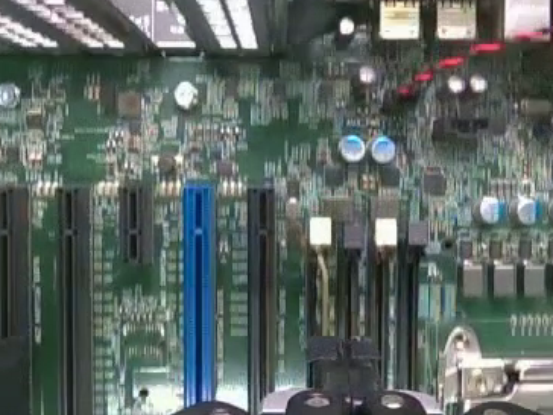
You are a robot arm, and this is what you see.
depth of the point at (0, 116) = 20 centimetres
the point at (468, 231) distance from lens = 20 centimetres
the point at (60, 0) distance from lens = 13 centimetres
